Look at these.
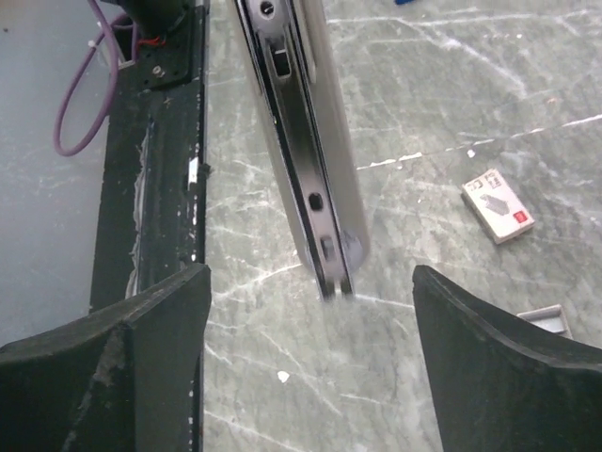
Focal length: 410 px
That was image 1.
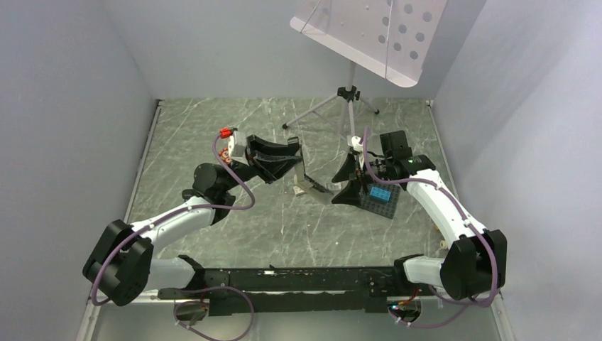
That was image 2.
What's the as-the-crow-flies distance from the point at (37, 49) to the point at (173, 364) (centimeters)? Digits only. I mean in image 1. 64.9
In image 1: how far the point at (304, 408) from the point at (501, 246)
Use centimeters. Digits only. 19.9
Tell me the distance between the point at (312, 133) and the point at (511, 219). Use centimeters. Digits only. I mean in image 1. 22.6
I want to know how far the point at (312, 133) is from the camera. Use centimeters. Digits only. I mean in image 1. 13.4
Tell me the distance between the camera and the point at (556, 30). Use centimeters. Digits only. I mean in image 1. 35.3
